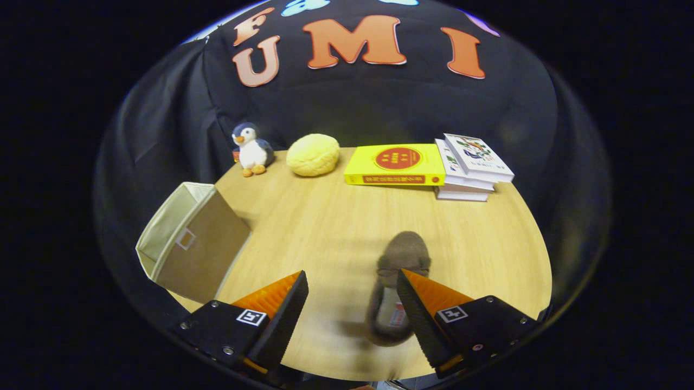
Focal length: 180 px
The real-world distance between the point at 387,73 and the point at 485,128 is approximately 431mm.
In this image, the point at 419,123 is behind the point at 480,235 by roughly 252mm.
The depth of the point at 252,103 is 649mm.
Looking through the camera, the point at 223,117 is about 696mm away.
Of the point at 485,128 and the point at 225,255, the more distant from the viewpoint is the point at 485,128.
The camera's distance to the point at 387,73 comes out to 445mm.
The vector from the point at 480,235 to the point at 225,255 has a length of 563mm.
